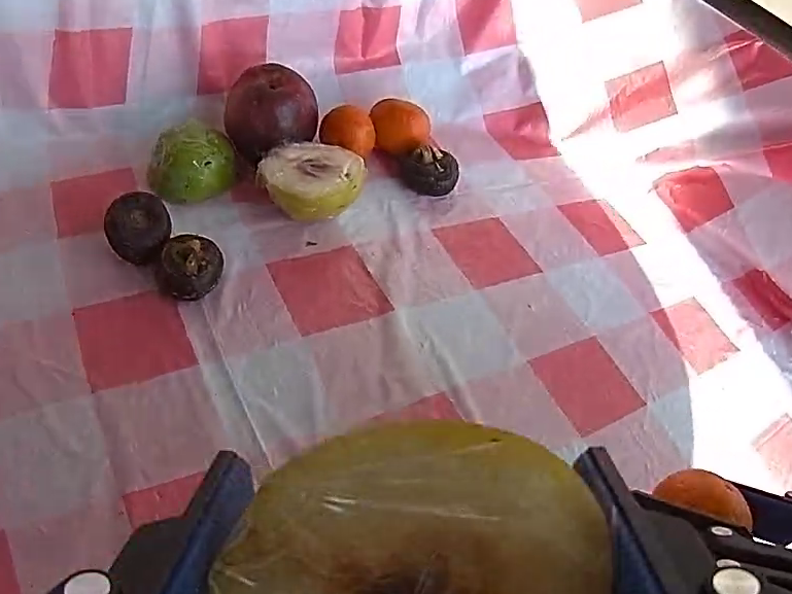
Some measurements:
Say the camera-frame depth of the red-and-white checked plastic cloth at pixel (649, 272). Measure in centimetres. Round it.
44 centimetres.
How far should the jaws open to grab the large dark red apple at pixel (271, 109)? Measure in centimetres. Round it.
6 centimetres.
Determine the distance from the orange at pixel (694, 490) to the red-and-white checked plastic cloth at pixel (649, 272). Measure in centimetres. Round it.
25 centimetres.
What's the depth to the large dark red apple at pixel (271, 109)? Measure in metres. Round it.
0.38 metres.
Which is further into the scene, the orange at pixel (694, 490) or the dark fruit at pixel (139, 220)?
The dark fruit.
